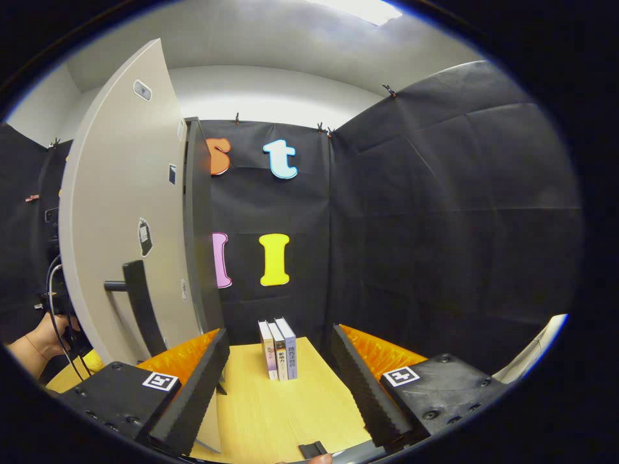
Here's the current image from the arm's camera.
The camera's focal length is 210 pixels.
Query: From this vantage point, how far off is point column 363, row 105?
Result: about 129.4 centimeters
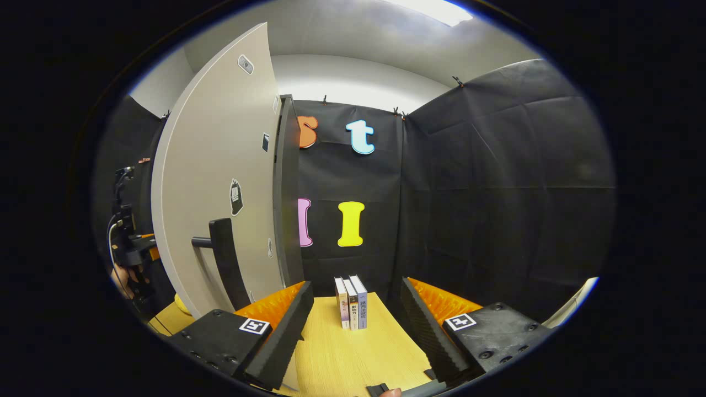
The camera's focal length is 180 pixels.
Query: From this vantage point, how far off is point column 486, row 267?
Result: about 45.6 centimeters
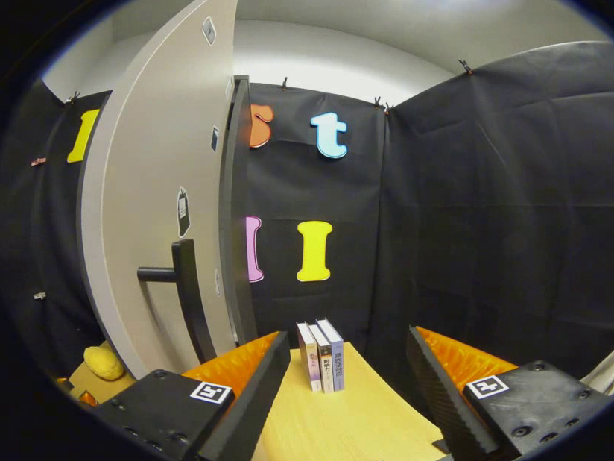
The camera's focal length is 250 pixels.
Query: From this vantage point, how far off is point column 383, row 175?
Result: about 103.7 centimeters
